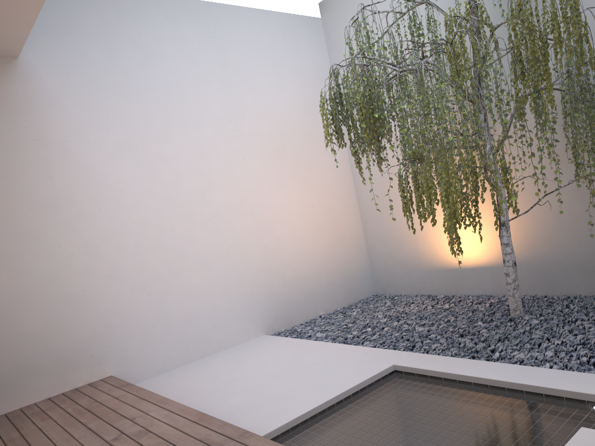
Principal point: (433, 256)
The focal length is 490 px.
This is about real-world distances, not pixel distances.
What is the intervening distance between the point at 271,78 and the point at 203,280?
84.7 inches

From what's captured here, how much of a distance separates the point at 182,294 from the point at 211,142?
141cm

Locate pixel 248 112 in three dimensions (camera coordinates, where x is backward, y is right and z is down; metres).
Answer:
(-4.81, -1.86, -1.41)

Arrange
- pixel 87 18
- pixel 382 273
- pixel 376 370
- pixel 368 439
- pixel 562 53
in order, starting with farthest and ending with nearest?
pixel 382 273, pixel 87 18, pixel 376 370, pixel 562 53, pixel 368 439

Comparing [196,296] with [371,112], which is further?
[196,296]

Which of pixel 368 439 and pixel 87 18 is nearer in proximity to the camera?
pixel 368 439

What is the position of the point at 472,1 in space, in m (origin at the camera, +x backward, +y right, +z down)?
(-3.50, 0.24, -1.83)

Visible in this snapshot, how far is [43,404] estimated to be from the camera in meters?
3.44

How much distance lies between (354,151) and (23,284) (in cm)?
256

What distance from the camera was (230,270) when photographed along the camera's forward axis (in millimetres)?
4618

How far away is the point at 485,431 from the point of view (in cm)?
227

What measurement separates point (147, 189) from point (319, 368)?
87.6 inches

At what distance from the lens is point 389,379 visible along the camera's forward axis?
3.14 meters

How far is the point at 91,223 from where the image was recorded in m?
3.82

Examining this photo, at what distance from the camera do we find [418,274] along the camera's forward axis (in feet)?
17.6

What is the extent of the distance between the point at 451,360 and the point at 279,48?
3875mm

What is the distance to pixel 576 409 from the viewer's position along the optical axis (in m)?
2.31

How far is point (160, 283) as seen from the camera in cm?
417

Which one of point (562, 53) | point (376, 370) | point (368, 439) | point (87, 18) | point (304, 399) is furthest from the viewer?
point (87, 18)

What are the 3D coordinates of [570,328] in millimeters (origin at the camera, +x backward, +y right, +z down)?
(-3368, 942, 499)

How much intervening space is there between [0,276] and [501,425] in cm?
361

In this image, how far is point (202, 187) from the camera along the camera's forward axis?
4457 mm

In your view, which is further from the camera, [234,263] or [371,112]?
[234,263]
